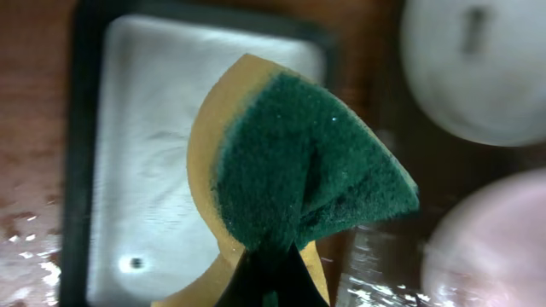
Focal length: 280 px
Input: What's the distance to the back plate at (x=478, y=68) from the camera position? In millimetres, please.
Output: 253 millimetres.
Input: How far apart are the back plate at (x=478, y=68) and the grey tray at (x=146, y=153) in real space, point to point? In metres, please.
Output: 0.31 metres.
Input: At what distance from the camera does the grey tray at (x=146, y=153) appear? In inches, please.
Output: 9 inches.
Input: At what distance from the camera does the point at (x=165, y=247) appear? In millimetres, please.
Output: 248 millimetres.
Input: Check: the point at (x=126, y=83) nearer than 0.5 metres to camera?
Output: Yes.
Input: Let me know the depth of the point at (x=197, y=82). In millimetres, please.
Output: 234 millimetres.
